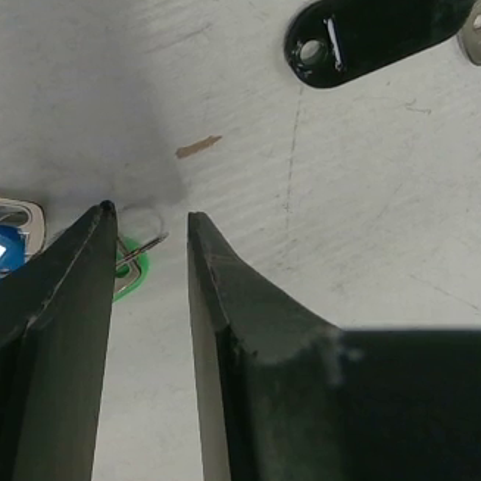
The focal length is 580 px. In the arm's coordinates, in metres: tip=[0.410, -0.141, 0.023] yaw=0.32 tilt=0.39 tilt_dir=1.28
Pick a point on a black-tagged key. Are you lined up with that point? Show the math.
Black-tagged key: pixel (408, 9)
Where the gripper would land: (141, 198)
Offset right in the picture ≈ 0.065 m
Offset up in the picture ≈ 0.049 m
Picture right, in the arm's axes = (cos(yaw), sin(yaw)) = (cos(0.32), sin(0.32)) = (0.949, 0.315)
Picture up, in the arm's axes = (-sin(yaw), cos(yaw)) = (-0.315, 0.949)
Move = offset right × picture right + offset up × picture up = 0.065 × (0.949, 0.315) + 0.049 × (-0.315, 0.949) = (0.046, 0.067) m
New position = tip + move = (0.410, -0.141) + (0.046, 0.067) = (0.456, -0.074) m
Length of the move = √(0.046² + 0.067²) = 0.081 m
Lined up (within 0.02 m)? 0.081 ≥ 0.02, so no
